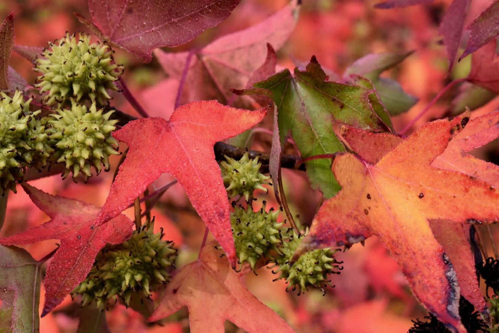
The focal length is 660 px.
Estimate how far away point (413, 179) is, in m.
0.221
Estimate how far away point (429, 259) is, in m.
0.207
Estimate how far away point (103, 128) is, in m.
0.237
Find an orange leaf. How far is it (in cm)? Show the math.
Location: (181, 161)
Edges: (97, 218), (266, 111)
Apparent span = sqrt((266 - 97)^2 + (218 - 111)^2) = 200 px
Real span: about 6.9 cm
Depth = focal length * real span / apparent span = 660 * 6.9 / 200 = 22.8 cm
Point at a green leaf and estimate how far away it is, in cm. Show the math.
Location: (318, 116)
Edges: (287, 70), (339, 188)
Apparent span = sqrt((339 - 287)^2 + (188 - 70)^2) = 129 px
Real span: about 5.0 cm
Depth = focal length * real span / apparent span = 660 * 5.0 / 129 = 25.6 cm
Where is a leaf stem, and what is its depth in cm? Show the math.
Location: (431, 104)
Edges: (399, 133), (463, 77)
Apparent span = sqrt((463 - 399)^2 + (133 - 77)^2) = 85 px
Real span: about 4.0 cm
Depth = focal length * real span / apparent span = 660 * 4.0 / 85 = 31.1 cm
